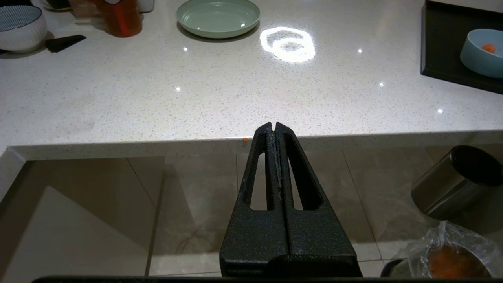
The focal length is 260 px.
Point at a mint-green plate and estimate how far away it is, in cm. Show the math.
Location: (215, 19)
Edges: (177, 19), (259, 19)
Span in pixels = 259 - 177 = 82 px
Actual span ≈ 18.9 cm
Depth = focal length * actual span / span in pixels = 260 * 18.9 / 82 = 59.9 cm
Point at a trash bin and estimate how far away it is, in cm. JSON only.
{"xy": [463, 175], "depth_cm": 102.9}
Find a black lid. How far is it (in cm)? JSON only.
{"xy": [477, 166], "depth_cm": 106.7}
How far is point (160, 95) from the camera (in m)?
0.450
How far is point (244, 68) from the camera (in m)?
0.510
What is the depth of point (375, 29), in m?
0.637
